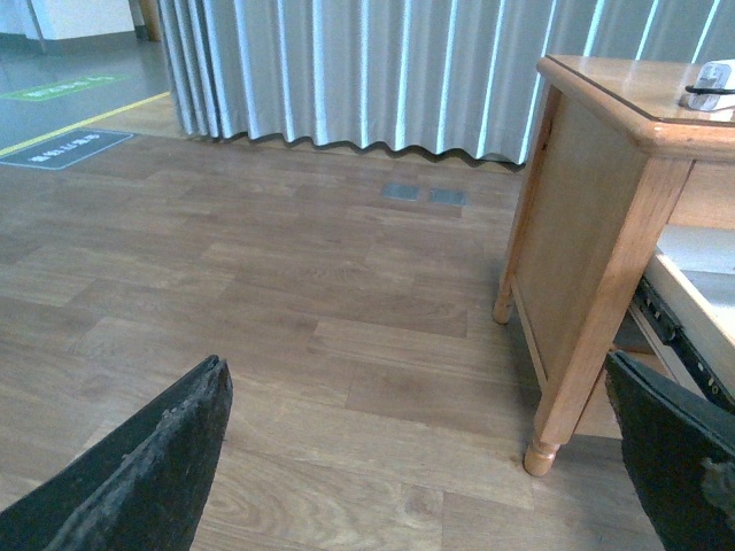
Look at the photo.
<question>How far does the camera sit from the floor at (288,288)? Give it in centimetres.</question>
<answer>106.8</answer>
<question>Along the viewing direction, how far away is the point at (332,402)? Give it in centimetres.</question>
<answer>78.7</answer>
